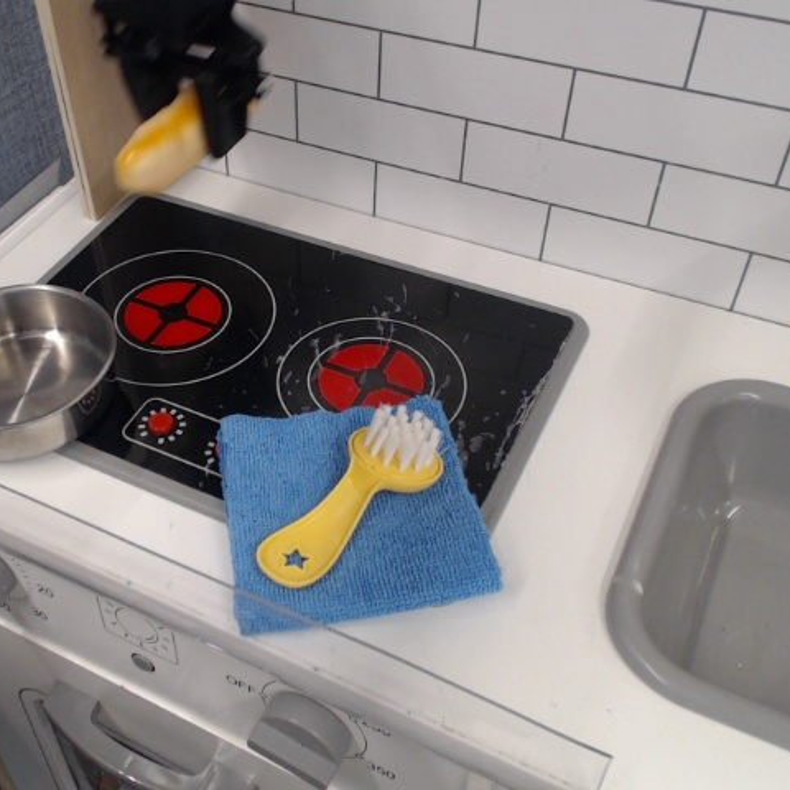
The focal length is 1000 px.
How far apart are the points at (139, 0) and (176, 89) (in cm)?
6.7
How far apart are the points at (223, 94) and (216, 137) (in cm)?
2.5
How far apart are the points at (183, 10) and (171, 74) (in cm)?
4.2
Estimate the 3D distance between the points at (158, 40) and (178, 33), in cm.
1.2
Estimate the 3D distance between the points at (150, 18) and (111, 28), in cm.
4.5
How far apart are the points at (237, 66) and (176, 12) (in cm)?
3.9
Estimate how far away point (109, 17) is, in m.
0.503
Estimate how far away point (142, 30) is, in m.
0.489
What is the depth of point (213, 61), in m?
0.483
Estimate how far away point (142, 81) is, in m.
0.515
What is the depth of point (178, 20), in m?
0.473
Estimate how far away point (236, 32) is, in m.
0.477
